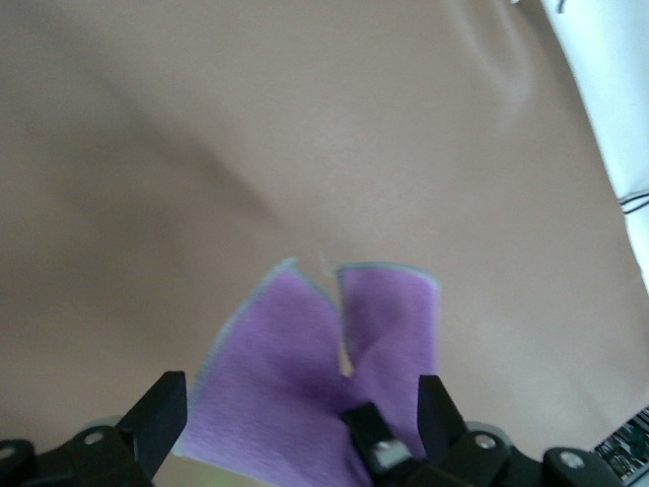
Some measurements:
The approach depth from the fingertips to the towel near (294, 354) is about 5.9 cm.
